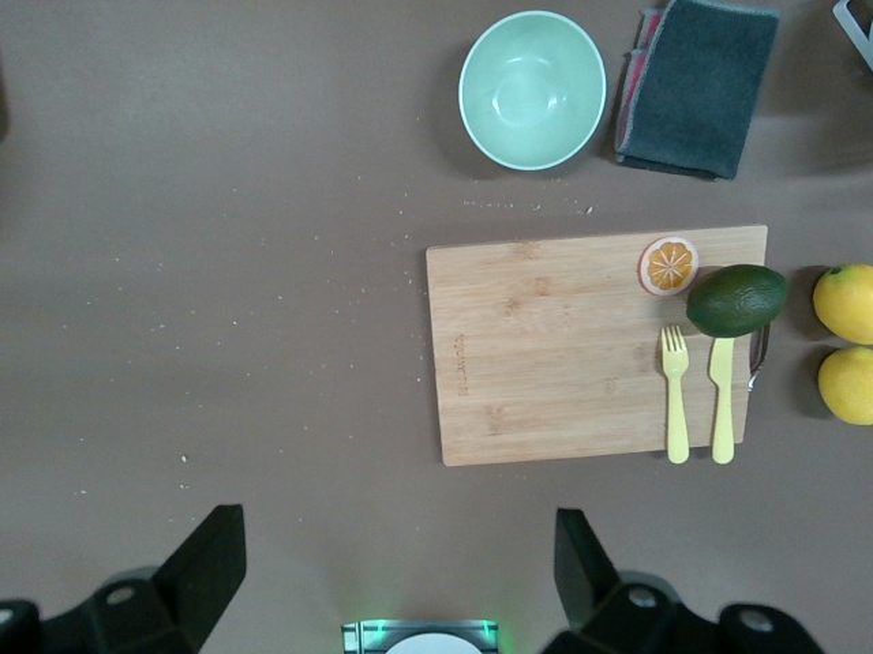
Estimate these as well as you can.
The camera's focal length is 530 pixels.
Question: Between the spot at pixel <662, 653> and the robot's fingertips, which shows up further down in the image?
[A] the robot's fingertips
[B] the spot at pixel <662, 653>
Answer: B

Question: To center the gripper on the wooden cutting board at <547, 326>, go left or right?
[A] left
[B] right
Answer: B

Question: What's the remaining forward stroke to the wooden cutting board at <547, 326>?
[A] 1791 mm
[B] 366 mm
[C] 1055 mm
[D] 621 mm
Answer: B

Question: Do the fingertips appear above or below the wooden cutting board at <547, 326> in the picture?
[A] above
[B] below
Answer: B

